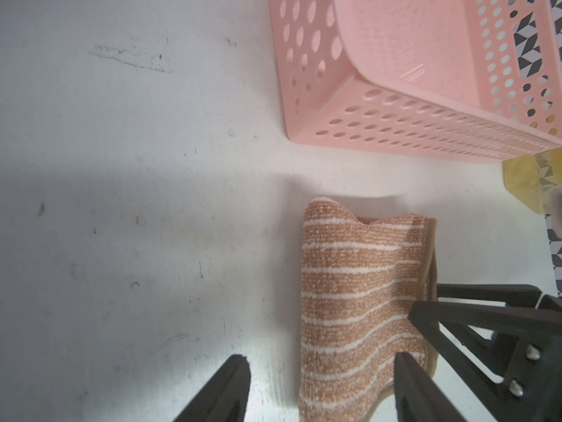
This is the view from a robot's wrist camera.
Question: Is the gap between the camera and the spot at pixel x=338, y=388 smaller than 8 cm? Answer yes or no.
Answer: No.

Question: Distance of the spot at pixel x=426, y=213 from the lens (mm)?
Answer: About 245 mm.

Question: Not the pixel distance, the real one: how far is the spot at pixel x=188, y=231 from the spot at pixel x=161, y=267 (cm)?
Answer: About 2.2 cm.

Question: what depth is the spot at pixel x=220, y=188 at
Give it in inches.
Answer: About 5.9 in.

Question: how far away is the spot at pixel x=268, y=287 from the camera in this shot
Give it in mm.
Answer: About 154 mm.

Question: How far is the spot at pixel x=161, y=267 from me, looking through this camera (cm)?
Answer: About 12.8 cm.

